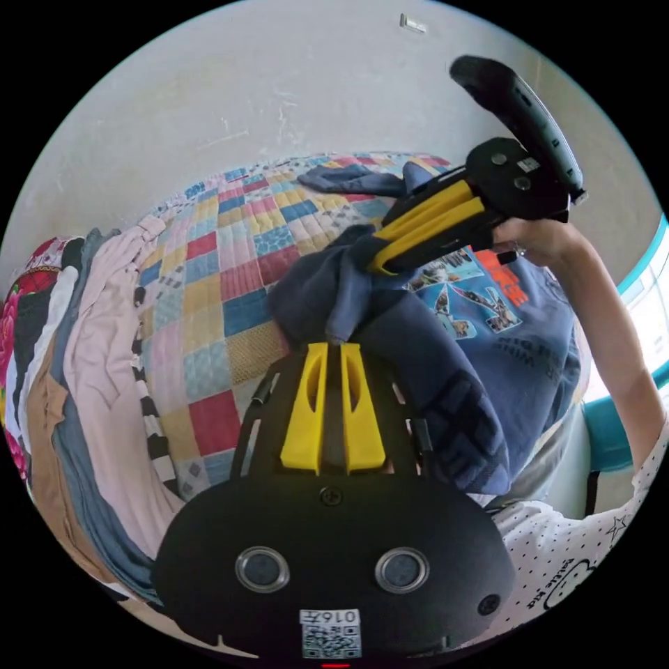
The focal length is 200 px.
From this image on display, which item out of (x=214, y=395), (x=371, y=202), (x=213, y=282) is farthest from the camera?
(x=371, y=202)

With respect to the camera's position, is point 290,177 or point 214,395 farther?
point 290,177

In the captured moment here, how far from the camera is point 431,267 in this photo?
0.891 ft

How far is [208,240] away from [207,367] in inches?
11.16

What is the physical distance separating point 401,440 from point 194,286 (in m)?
0.370

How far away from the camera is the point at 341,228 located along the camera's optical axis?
1.069 feet

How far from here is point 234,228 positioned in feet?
1.113

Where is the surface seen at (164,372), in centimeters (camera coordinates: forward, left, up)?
(21.8, 25.3, -4.6)

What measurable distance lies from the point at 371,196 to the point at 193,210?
1.568 ft

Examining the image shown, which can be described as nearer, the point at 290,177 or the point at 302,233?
the point at 302,233

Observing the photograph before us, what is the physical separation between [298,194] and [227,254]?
0.232 metres

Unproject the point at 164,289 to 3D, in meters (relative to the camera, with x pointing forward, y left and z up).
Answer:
(0.278, 0.328, 0.097)

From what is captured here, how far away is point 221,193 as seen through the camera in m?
0.410

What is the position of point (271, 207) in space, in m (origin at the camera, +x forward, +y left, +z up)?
(0.366, 0.149, 0.298)

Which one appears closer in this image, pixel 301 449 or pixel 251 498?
pixel 251 498

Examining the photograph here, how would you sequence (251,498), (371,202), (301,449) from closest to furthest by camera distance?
(251,498) → (301,449) → (371,202)

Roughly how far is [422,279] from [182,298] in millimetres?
387

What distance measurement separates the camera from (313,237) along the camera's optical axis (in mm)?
318

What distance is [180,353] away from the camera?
230mm

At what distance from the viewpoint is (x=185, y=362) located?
0.737 feet

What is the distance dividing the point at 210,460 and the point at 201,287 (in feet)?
0.870

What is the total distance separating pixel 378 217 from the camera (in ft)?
1.118

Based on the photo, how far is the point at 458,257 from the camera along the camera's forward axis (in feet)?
0.933
